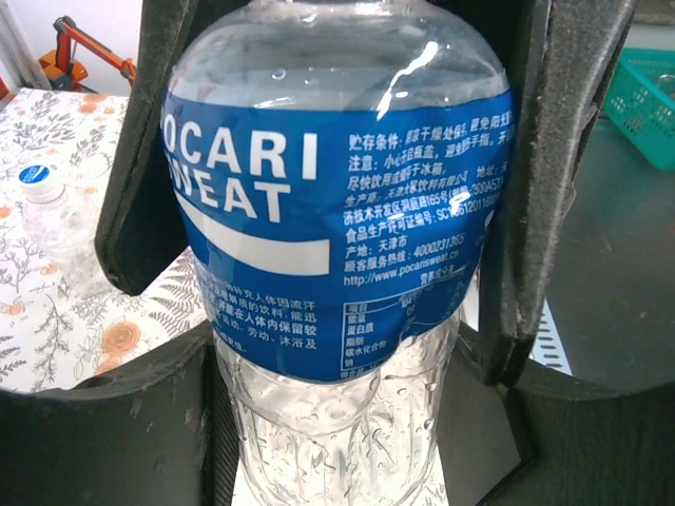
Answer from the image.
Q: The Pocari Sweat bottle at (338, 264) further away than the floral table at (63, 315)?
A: no
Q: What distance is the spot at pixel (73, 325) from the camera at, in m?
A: Estimated at 0.454 meters.
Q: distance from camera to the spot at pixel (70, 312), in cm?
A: Roughly 46.3 centimeters.
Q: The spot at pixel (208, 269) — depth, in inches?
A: Approximately 2.8 inches.
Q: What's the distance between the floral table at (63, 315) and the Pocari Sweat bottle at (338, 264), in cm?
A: My estimate is 50.6 centimeters.
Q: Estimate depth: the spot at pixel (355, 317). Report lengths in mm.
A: Roughly 67 millimeters from the viewpoint.
